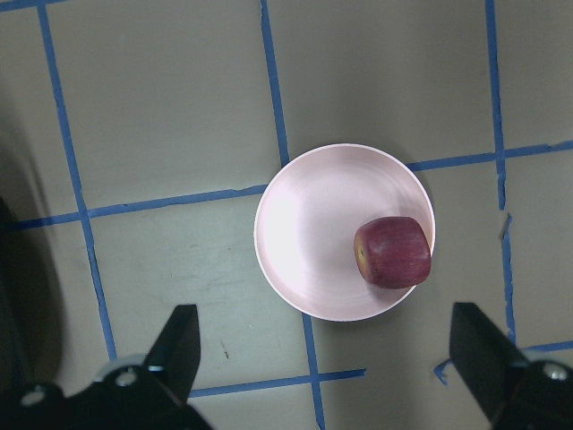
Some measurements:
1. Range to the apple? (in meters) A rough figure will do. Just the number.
0.41
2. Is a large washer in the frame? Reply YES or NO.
NO
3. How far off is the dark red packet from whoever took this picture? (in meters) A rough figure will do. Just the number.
no dark red packet visible
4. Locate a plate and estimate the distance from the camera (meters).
(304, 232), 0.48 m
